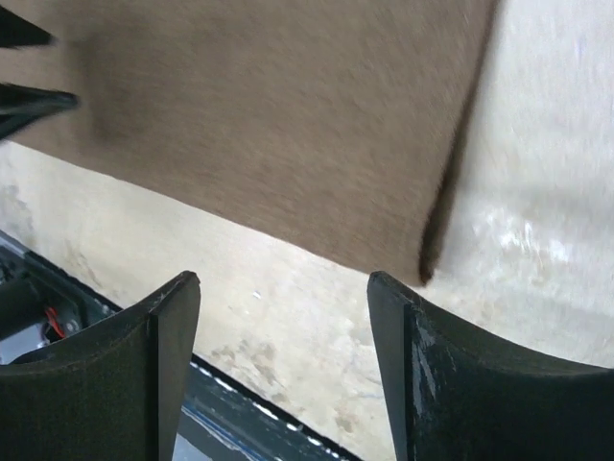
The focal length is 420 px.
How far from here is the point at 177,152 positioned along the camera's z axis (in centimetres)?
27.2

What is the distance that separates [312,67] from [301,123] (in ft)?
0.089

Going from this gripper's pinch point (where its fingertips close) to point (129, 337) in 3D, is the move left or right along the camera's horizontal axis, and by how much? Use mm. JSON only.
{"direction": "left", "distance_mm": 28}

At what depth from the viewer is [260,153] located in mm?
234

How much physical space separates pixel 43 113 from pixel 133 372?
267mm

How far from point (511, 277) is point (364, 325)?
3.46 inches

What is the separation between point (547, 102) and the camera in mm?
160

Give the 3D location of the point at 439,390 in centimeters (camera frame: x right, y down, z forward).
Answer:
(2.7, 3.2, 8.4)

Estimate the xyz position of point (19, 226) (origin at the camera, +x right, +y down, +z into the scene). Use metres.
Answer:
(-0.348, -0.005, 0.484)

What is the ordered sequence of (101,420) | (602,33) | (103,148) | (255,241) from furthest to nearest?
1. (103,148)
2. (255,241)
3. (602,33)
4. (101,420)

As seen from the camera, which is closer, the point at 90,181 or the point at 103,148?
the point at 103,148

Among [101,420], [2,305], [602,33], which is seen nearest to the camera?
[101,420]

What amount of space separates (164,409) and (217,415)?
291mm

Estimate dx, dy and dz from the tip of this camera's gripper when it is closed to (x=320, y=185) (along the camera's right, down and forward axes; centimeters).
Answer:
(1.6, -4.1, 7.1)

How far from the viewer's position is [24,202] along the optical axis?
451mm

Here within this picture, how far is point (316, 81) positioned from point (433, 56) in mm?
56

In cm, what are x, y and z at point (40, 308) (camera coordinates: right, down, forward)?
(-32.1, 9.4, 48.2)

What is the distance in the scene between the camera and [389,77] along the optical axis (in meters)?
0.187

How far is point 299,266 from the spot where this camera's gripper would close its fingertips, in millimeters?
108

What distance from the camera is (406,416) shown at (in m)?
0.107

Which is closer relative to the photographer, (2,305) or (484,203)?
(484,203)

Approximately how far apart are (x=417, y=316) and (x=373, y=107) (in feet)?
0.400

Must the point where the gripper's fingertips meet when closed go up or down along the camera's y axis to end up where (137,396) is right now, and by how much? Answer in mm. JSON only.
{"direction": "down", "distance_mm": 18}

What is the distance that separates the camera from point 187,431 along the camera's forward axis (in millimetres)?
406

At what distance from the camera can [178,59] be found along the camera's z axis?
9.71 inches

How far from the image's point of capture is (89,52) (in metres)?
0.292

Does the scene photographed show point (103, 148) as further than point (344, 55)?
Yes
